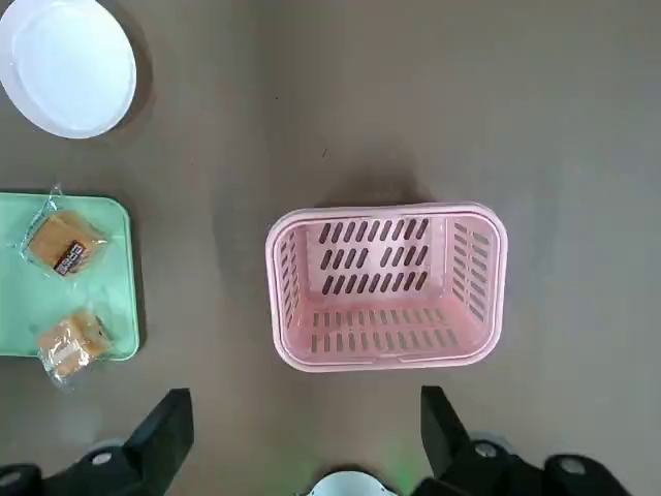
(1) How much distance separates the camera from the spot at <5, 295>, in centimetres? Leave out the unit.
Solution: 63.1
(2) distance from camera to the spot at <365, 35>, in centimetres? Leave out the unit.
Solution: 53.2
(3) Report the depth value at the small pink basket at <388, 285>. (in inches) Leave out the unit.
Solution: 24.5
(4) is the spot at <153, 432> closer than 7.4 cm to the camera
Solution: No
